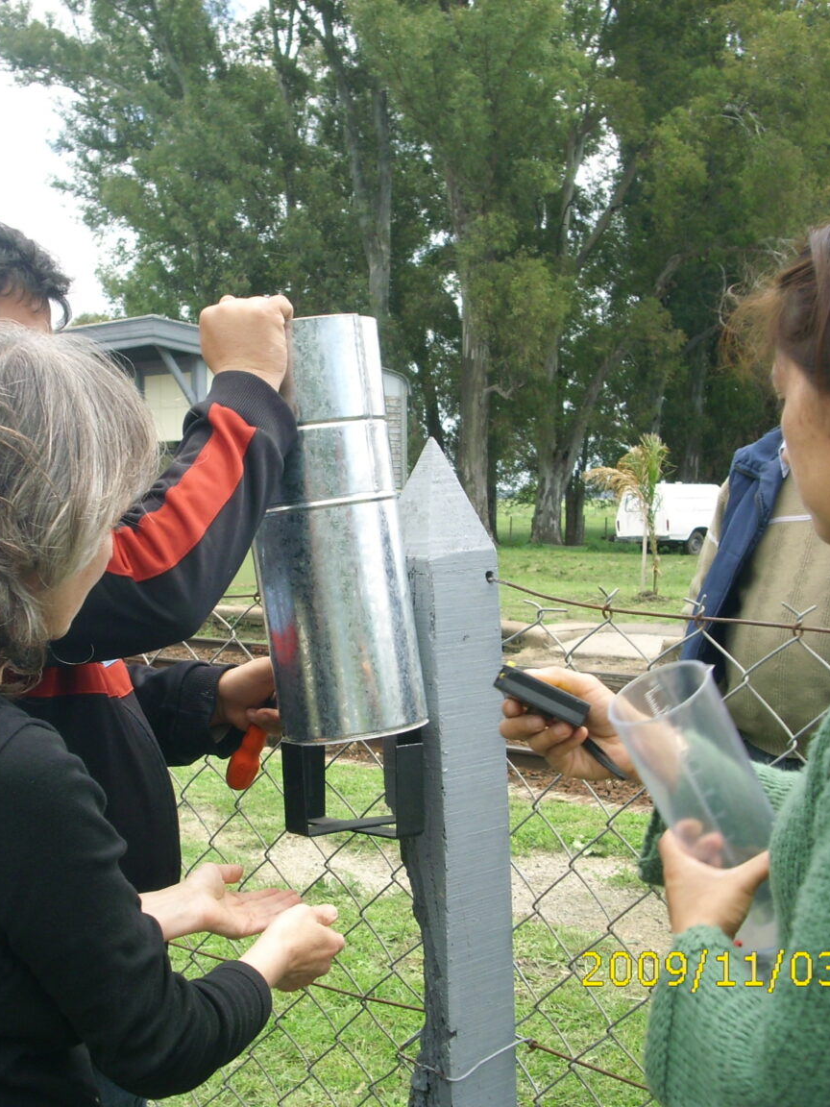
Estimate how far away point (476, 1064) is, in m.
1.537
